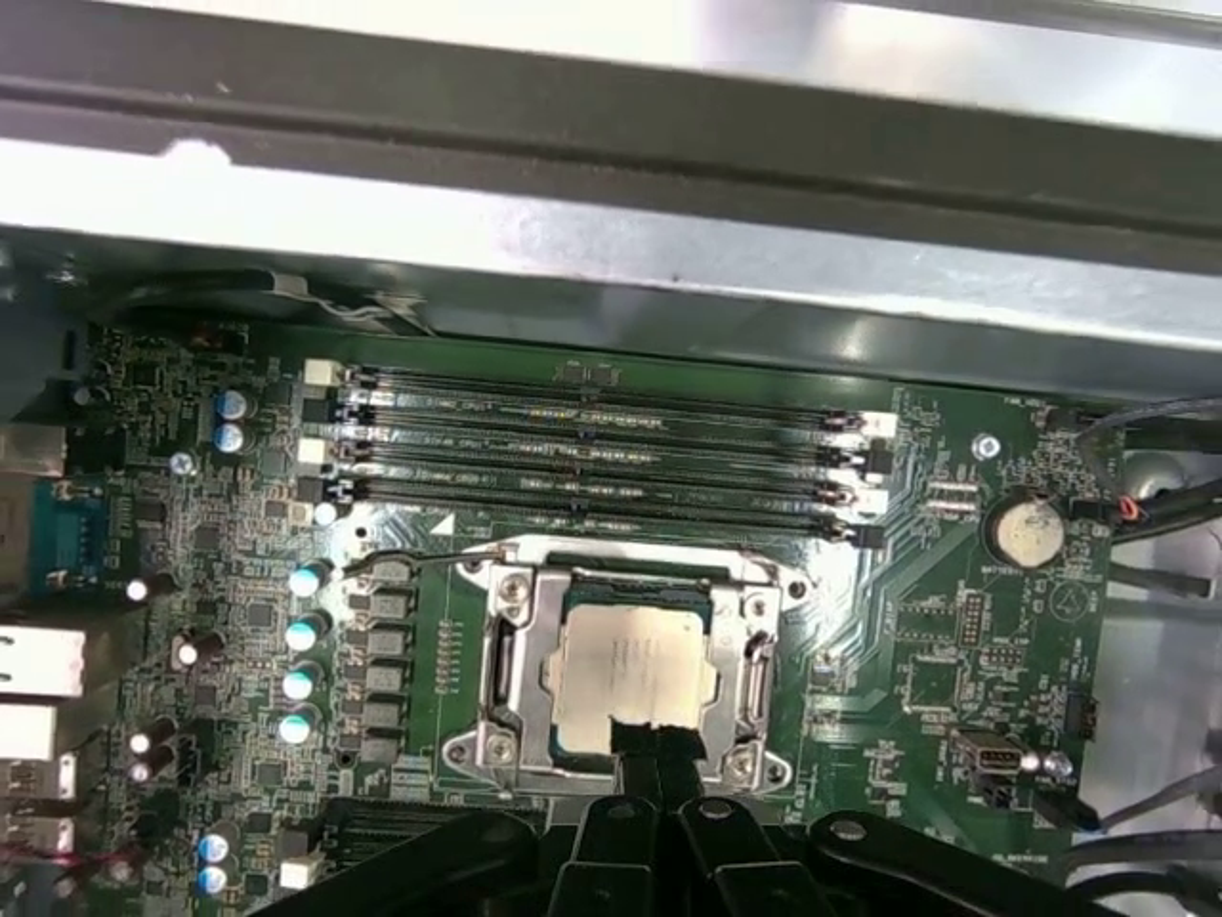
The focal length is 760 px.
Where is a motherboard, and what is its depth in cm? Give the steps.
Location: (409, 562)
Edge pixels: (130, 623), (1106, 572)
Span in pixels = √((1106 − 130)² + (623 − 572)²) = 977 px
Real span ≈ 28.6 cm
Depth = focal length × real span / span in pixels = 760 × 28.6 / 977 = 22.2 cm
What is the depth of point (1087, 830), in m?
0.215
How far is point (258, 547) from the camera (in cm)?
21.4
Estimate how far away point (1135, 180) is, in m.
0.065
